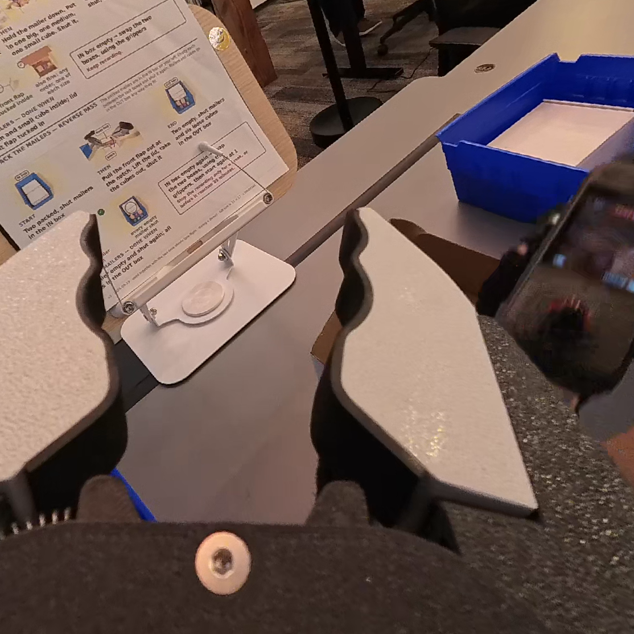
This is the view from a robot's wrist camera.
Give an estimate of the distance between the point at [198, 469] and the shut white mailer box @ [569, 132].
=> 55.3 centimeters
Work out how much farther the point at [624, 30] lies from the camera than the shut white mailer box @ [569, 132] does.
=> 28.2 centimeters
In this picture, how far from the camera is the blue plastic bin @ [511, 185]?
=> 53.5 centimeters
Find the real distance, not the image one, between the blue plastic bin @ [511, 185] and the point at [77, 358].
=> 54.4 centimeters
